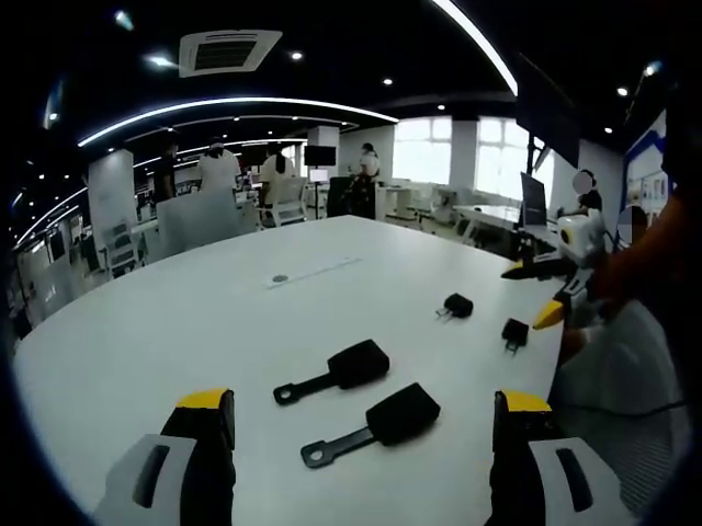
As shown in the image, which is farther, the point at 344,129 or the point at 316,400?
the point at 344,129

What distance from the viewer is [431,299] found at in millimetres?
490

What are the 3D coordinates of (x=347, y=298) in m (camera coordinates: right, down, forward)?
(-0.033, 0.036, 0.488)

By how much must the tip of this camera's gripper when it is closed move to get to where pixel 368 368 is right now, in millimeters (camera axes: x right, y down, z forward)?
(3, 55, 172)

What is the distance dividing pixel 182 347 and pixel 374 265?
1.711ft

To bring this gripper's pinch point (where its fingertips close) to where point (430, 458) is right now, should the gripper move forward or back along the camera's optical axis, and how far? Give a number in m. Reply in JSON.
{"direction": "forward", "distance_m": 0.072}

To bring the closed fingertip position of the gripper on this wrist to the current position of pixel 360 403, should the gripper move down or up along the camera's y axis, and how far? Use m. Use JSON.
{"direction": "down", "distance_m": 0.093}

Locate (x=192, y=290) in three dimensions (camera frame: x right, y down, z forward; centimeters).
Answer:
(-45.6, 2.5, 49.9)

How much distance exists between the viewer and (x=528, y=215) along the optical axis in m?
0.76

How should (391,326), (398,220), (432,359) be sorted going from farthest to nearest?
1. (398,220)
2. (391,326)
3. (432,359)

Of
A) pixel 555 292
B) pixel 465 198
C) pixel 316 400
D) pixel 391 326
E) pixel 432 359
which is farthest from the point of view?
pixel 465 198

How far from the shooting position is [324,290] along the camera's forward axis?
0.52 meters

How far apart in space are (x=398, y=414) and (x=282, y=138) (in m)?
7.75

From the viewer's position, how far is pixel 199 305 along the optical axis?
1.442ft

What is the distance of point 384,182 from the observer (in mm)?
5123

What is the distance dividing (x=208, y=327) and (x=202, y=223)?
94.3cm

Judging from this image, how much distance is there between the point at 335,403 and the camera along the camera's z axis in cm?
25.9

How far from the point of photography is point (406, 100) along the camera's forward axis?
3906 millimetres

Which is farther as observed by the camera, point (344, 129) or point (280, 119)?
point (344, 129)

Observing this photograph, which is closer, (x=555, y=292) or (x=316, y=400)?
(x=316, y=400)

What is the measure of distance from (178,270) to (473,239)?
8.185 feet

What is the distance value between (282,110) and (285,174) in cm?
342.1

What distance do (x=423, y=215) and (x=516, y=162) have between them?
220.7 cm

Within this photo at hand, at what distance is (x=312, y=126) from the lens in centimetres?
567.1

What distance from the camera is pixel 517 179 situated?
11.024 feet

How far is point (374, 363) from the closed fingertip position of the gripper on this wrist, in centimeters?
18.3

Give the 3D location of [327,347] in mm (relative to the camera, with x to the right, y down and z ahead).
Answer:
(-56, 105, 352)
